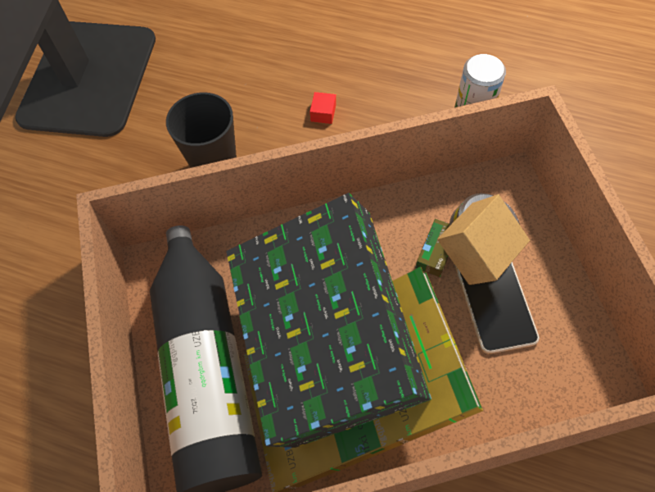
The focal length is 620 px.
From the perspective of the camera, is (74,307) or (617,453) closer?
(617,453)

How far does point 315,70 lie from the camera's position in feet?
3.143

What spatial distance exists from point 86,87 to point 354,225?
55.3 centimetres

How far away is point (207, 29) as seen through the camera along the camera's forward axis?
1.006m

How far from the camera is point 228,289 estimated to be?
78.6 cm

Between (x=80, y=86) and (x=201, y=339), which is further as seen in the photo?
(x=80, y=86)

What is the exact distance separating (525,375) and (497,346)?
0.045 metres

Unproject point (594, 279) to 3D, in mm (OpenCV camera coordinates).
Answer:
(332, 41, 765)

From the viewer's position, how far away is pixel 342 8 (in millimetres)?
1020

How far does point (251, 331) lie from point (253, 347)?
17 mm

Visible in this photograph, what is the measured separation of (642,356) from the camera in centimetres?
70.1

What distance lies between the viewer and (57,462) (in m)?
0.697

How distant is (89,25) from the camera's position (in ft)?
3.300

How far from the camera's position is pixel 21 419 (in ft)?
2.365

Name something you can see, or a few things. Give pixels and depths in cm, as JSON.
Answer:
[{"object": "block", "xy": [322, 107], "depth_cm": 89.4}, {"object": "monitor", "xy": [80, 74], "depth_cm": 94.8}, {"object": "box", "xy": [484, 240], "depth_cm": 67.5}]

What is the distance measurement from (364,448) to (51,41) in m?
0.694

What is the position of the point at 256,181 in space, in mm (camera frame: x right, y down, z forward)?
(-88, -80, 768)
